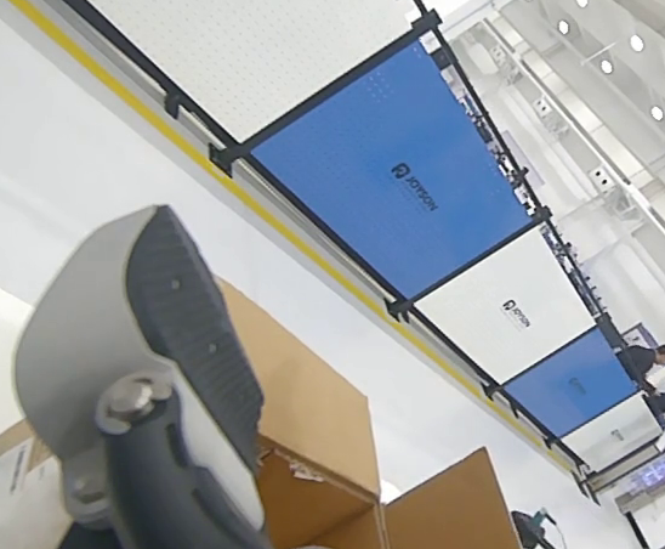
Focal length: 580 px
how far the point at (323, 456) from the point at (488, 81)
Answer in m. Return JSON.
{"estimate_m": 9.53}
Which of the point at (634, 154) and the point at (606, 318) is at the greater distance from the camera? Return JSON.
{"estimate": "point at (634, 154)"}
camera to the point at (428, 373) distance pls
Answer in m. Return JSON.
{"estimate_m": 3.70}
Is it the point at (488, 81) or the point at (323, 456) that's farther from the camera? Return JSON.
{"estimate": "point at (488, 81)"}
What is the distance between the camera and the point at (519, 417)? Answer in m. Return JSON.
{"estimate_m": 5.10}
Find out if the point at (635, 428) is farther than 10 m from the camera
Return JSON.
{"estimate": false}
